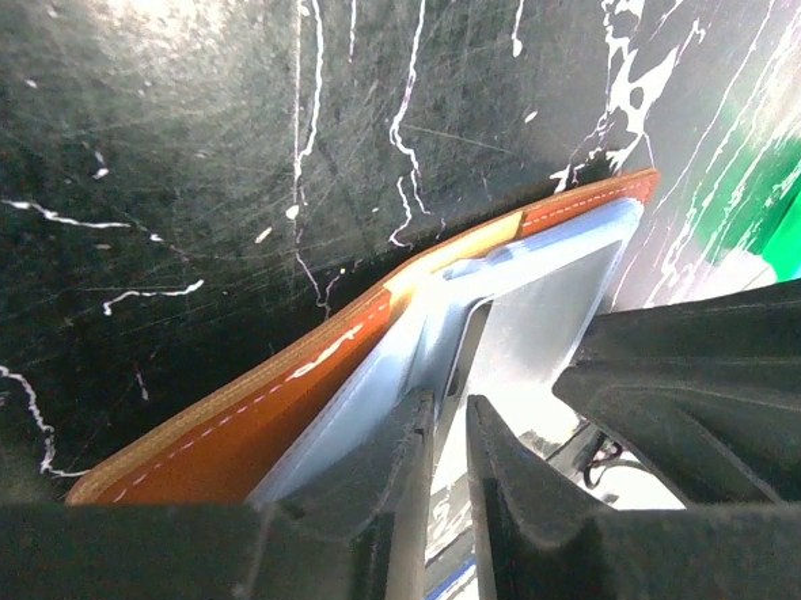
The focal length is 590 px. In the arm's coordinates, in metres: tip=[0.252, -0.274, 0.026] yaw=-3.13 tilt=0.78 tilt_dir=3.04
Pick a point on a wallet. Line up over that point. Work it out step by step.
Wallet: pixel (204, 458)
Spot straight below the gripper: (445, 401)
Error right in the image ≈ -0.051 m
Error up in the image ≈ 0.040 m (measured in the arm's xy plane; from this camera angle, the point appears below the landing spot)
Image right, in the arm's axes = (cos(yaw), sin(yaw)) = (cos(-3.13), sin(-3.13)) = (-1.000, -0.012)
Image up, in the arm's axes = (-sin(yaw), cos(yaw)) = (0.012, -1.000)
Move = error right · image right + error up · image up = -0.051 · (-1.000, -0.012) + 0.040 · (0.012, -1.000) = (0.051, -0.039) m
New position = tip + move = (0.252, -0.274) + (0.051, -0.039) = (0.303, -0.313) m
Distance to move = √(0.051² + (-0.039)²) = 0.064 m
Already lined up (within 0.02 m)? 0.064 ≥ 0.02, so no
